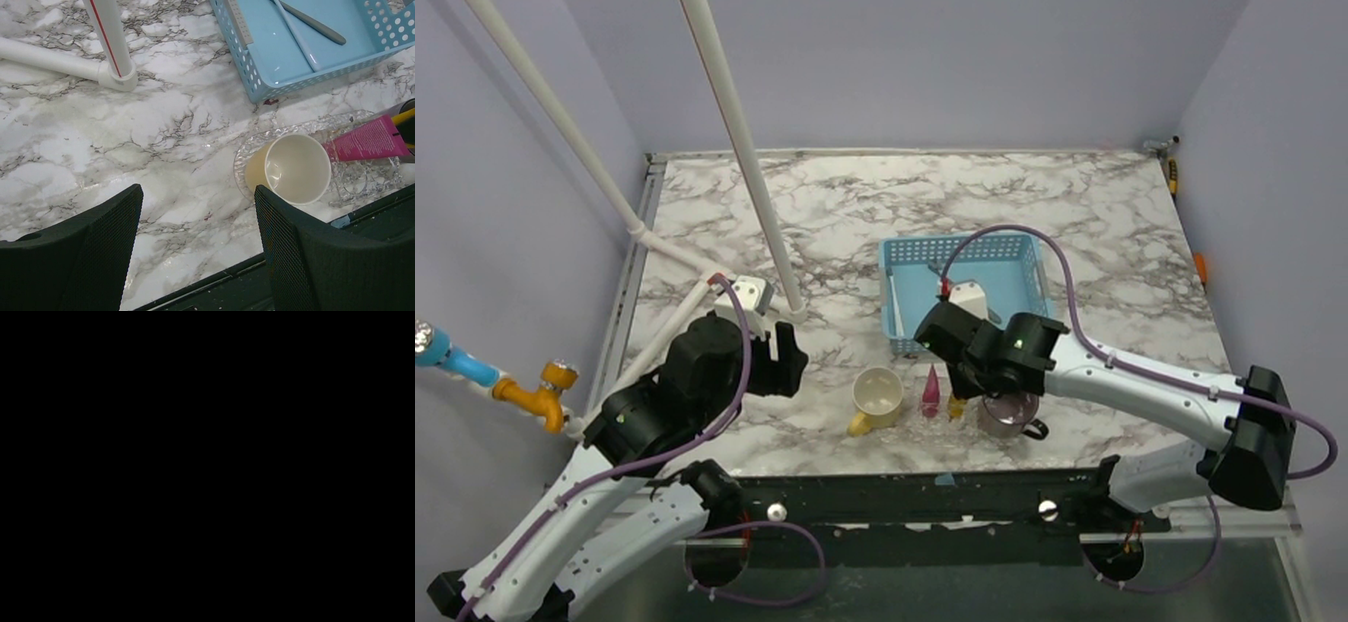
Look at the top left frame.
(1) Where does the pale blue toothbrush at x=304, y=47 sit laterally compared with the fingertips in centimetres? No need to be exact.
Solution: Right 16 cm.
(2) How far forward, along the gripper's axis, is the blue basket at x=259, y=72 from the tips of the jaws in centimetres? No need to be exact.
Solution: Approx. 20 cm.
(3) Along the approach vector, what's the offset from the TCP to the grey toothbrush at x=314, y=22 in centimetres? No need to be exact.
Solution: Approx. 37 cm.
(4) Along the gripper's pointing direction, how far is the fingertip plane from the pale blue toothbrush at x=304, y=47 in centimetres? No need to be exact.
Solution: Approx. 33 cm.
